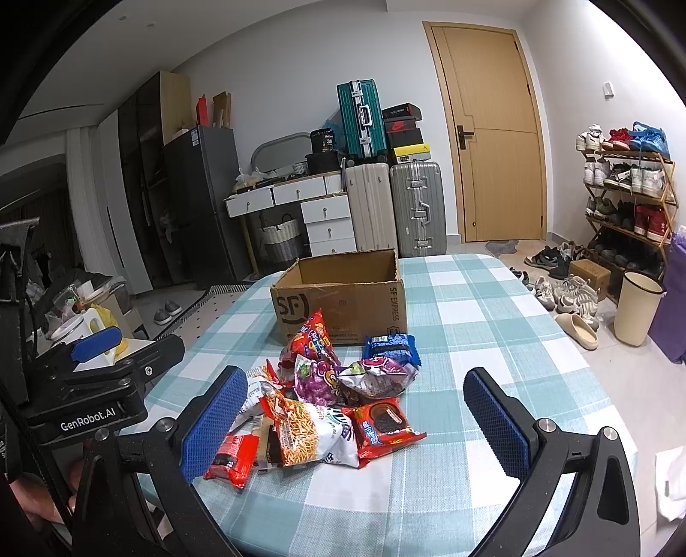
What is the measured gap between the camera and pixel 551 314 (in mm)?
1025

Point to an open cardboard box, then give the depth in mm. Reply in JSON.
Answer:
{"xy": [343, 300], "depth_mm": 363}

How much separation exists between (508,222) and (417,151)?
110.1 centimetres

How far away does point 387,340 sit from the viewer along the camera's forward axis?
0.354 metres

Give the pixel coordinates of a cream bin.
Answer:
[637,309]

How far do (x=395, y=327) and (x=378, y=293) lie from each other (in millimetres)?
59

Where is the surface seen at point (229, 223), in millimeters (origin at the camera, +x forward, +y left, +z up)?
(1941, 1044, 609)

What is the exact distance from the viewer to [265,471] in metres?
0.209

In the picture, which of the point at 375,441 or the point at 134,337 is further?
the point at 134,337

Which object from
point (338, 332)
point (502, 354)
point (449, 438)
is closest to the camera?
point (449, 438)

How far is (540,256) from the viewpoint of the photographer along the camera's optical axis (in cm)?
145.0

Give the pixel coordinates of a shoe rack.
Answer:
(626,193)

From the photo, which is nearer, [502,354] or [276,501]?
[276,501]

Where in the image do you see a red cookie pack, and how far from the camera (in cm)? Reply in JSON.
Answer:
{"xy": [384, 422], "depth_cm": 23.3}

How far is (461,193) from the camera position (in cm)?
199.6

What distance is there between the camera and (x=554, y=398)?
0.744 feet

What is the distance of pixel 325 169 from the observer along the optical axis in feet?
5.513

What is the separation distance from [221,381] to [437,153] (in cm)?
228.0

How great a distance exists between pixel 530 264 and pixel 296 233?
1740mm

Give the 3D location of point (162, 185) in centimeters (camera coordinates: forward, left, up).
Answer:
(180.3, 179.9, 104.0)

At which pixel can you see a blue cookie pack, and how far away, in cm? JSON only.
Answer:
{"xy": [392, 349], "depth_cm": 33.5}

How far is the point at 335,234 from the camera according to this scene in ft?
6.053
